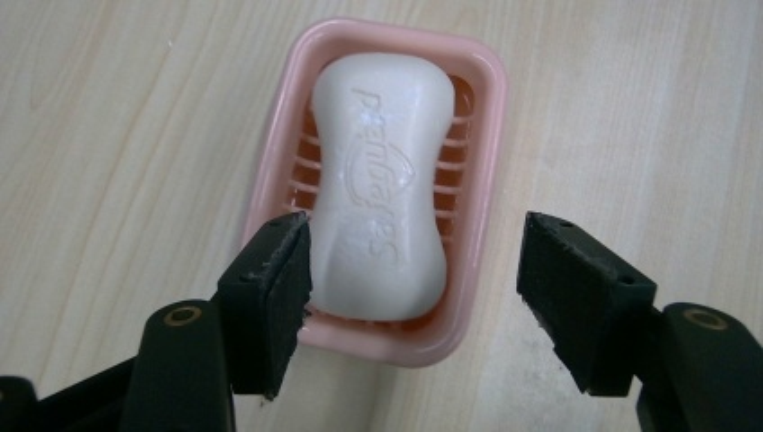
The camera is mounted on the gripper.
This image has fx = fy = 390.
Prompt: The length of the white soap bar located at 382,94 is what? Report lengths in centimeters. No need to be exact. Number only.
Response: 9

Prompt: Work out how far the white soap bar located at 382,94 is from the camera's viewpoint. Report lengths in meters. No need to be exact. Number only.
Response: 0.13

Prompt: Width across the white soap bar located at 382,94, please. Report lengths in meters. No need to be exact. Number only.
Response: 0.04

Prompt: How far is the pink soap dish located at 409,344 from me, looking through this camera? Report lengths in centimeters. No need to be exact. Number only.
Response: 13

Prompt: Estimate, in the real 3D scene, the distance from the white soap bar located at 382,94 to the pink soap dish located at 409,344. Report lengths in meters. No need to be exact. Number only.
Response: 0.08

